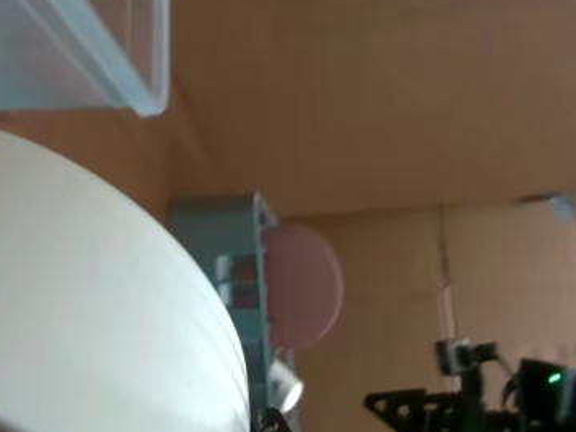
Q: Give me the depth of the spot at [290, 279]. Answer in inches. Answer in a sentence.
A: Its depth is about 29.9 inches.
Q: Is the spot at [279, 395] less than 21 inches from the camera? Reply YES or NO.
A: NO
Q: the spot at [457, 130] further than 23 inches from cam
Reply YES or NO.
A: YES
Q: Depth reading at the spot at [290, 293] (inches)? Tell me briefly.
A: Depth: 29.9 inches.
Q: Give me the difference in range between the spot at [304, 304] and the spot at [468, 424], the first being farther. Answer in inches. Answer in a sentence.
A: It's 9.3 inches deeper.
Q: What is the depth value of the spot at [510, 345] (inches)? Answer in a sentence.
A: It's 40.6 inches away.
